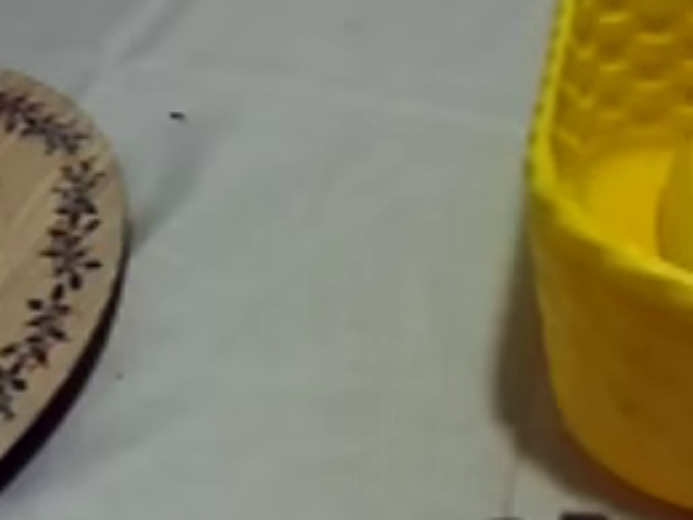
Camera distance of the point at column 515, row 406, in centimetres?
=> 34.4 centimetres
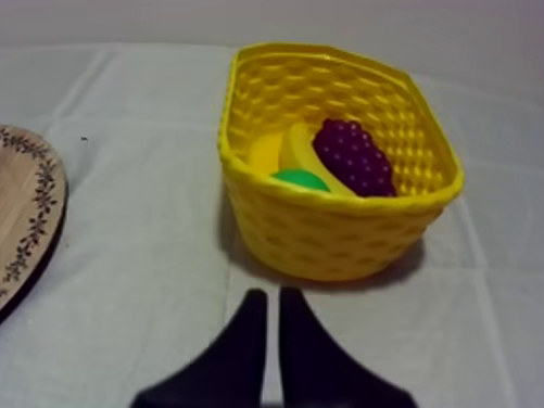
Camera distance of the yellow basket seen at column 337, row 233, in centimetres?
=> 27.3 centimetres
